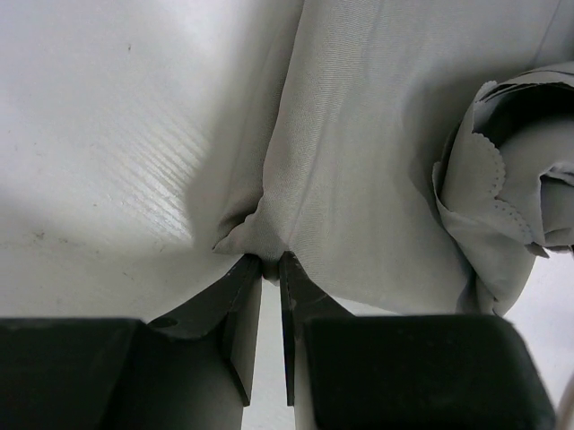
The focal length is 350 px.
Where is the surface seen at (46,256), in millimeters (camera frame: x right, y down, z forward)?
(-80, 12, 114)

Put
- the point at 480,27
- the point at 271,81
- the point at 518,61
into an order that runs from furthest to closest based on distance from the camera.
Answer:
the point at 518,61, the point at 480,27, the point at 271,81

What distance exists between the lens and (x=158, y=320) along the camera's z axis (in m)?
0.078

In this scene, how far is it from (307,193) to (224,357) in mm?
107

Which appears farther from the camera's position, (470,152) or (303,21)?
(470,152)

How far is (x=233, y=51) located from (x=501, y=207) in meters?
0.155

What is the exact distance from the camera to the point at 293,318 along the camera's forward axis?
0.256ft

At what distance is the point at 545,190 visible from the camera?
17.7cm

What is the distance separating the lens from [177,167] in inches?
5.36

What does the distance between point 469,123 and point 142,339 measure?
0.682 ft

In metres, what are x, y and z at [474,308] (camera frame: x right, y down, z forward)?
(0.142, 0.068, 0.266)

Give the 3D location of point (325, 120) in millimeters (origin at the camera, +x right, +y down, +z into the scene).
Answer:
(17, -46, 164)

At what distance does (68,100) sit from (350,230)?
13.4 centimetres

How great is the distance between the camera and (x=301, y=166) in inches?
6.22

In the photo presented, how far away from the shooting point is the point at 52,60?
11.0 centimetres

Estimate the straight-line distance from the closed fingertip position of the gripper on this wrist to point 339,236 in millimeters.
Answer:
46

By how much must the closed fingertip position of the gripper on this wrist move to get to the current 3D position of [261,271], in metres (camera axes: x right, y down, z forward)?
(-0.006, 0.006, 0.003)

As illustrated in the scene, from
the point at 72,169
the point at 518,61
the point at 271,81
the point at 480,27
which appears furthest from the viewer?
the point at 518,61

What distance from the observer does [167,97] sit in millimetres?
131

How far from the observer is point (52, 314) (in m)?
0.117

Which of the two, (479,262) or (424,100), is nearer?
(424,100)

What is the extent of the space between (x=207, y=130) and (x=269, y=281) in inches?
2.91

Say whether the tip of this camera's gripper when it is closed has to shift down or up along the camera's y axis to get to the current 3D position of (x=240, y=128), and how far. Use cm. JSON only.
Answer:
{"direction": "up", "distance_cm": 5.5}

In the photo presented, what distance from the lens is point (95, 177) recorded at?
0.395ft

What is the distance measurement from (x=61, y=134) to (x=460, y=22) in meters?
0.207

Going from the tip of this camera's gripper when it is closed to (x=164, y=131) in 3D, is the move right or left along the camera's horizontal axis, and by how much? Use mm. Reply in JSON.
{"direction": "left", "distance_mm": 41}

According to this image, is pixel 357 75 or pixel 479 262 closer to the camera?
pixel 357 75
